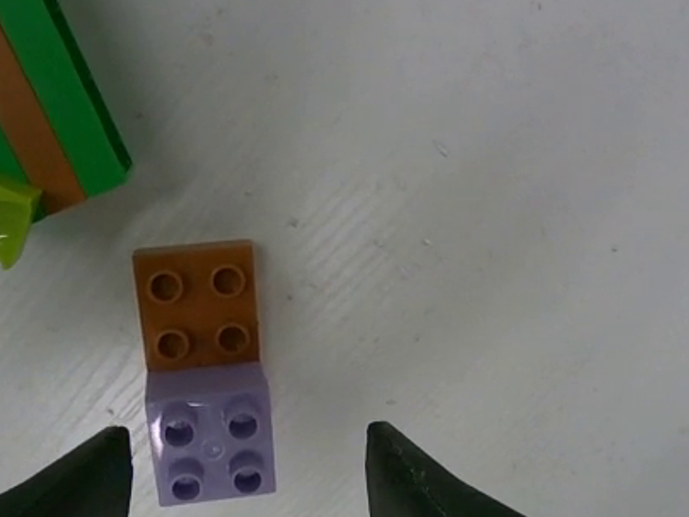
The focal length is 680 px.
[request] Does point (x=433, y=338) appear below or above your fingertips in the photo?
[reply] above
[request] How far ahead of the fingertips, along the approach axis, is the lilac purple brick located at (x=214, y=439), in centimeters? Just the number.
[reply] 1.4
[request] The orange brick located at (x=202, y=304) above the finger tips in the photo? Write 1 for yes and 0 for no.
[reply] 1
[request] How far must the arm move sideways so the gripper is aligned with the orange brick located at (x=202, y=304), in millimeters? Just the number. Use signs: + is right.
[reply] -13
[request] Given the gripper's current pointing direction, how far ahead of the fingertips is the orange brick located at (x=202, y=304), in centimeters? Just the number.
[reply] 4.7
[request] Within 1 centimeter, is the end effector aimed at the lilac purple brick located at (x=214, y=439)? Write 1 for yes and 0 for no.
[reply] 0
